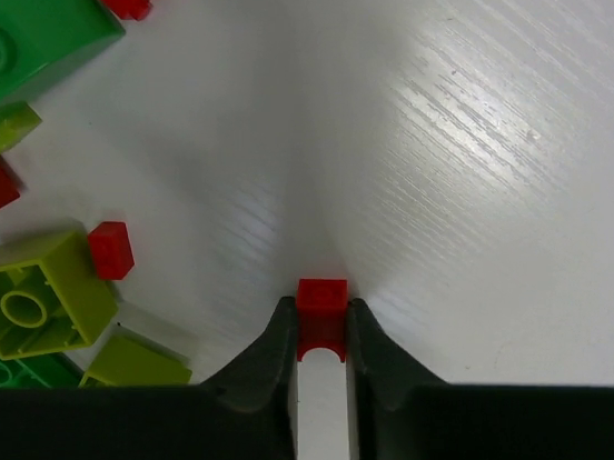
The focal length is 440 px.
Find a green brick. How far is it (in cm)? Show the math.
Pixel: (38, 298)
Edges: (28, 239), (50, 353)
Size in the image = sqrt((50 - 28)^2 + (353 - 239)^2) = 116 px
True size: about 3.6 cm
Depth = focal length * true size / size in the image = 440 * 3.6 / 116 = 13.7 cm
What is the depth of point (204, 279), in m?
0.147
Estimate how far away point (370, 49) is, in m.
0.114
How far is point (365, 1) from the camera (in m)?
0.109
